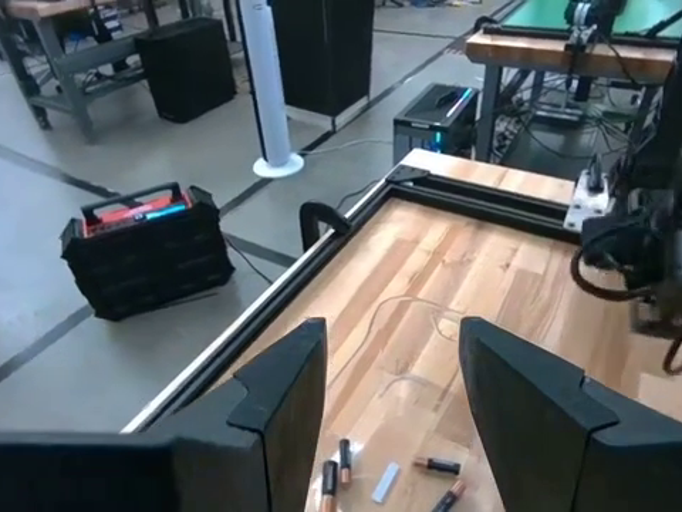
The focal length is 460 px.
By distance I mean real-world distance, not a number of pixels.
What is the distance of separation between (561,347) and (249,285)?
1610 mm

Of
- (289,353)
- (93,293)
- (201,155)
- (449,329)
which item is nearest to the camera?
(289,353)

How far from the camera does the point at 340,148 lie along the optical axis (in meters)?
3.017

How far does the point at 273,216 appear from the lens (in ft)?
7.911

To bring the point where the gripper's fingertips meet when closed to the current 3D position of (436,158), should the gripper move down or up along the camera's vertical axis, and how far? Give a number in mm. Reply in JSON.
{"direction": "up", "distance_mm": 208}

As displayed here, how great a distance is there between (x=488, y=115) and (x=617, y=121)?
1311 millimetres

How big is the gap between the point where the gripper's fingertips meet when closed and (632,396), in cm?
47.9

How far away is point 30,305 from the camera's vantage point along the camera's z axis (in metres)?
2.016

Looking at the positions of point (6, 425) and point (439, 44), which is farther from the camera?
point (439, 44)

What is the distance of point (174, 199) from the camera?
1780 millimetres

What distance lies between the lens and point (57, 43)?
3045 mm

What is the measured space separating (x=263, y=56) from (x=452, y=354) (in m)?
2.229

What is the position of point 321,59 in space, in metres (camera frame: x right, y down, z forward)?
(-0.127, -1.325, 3.111)

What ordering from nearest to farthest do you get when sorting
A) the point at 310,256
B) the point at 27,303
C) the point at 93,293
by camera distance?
1. the point at 310,256
2. the point at 93,293
3. the point at 27,303

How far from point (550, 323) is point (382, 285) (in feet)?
0.715

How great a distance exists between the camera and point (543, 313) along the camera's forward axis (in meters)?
0.567

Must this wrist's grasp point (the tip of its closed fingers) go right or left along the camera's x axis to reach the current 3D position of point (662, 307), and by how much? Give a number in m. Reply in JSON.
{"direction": "right", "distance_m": 0.286}

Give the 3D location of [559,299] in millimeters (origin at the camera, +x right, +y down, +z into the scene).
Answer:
(283, 56, 585)

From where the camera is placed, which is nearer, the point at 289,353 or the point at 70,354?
the point at 289,353

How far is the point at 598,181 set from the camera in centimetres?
75.0

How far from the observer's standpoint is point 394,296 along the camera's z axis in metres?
0.610

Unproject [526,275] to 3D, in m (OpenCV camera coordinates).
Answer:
(0.256, 0.027, 0.624)

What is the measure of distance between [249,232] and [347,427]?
192.9 cm

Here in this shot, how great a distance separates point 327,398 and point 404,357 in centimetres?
10.1

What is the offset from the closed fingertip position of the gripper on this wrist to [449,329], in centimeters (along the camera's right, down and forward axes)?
(11.9, 7.0, 45.1)

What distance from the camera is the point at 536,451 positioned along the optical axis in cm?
7.1

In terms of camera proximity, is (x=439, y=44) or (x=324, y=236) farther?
(x=439, y=44)
